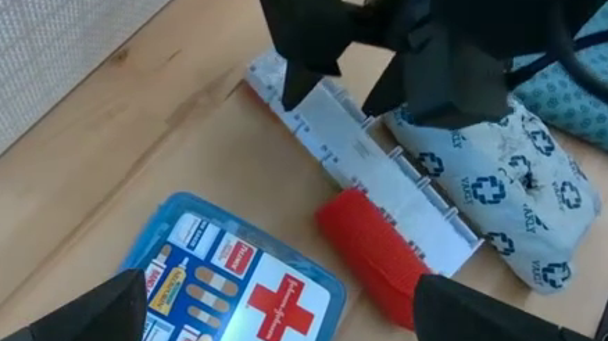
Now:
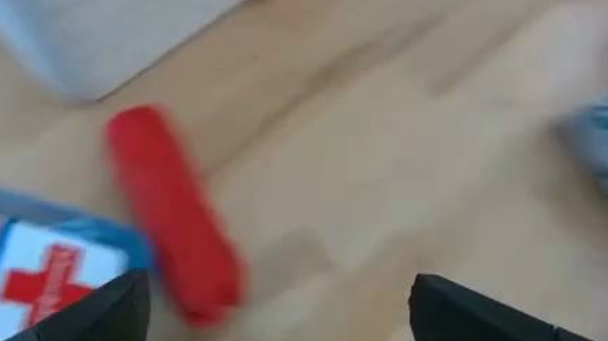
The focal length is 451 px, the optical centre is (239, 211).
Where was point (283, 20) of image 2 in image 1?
[139, 73]
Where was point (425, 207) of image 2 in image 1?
[282, 206]
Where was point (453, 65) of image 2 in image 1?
hidden
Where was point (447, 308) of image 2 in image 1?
on the gripper
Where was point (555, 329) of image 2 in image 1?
on the gripper
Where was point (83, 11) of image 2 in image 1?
out of view
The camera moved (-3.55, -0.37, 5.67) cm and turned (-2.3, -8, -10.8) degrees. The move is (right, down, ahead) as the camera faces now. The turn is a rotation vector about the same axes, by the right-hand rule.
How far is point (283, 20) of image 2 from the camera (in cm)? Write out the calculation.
In image 1: (139, 73)
Lens distortion: small
With the camera's turn undone = (139, 73) rotated by (2.3, 8, 10.8) degrees = (231, 45)
Parallax in x = 231 - 283 = -52 px
Pixels from centre = 231 - 239 = -8 px
Depth = (focal length * move right - pixels from centre * move ahead) / parallax = (451 * (-3.55) - (-8) * 5.67) / (-52) = (-1601.05 - (-45.36)) / (-52) = -1555.69 / (-52) = 29.9 cm
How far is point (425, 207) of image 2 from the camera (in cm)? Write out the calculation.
In image 1: (282, 206)
Lens distortion: small
With the camera's turn undone = (282, 206) rotated by (2.3, 8, 10.8) degrees = (348, 202)
Parallax in x = 348 - 425 = -77 px
Pixels from centre = 348 - 239 = 109 px
Depth = (focal length * move right - pixels from centre * move ahead) / parallax = (451 * (-3.55) - 109 * 5.67) / (-77) = (-1601.05 - 618.03) / (-77) = -2219.08 / (-77) = 28.8 cm
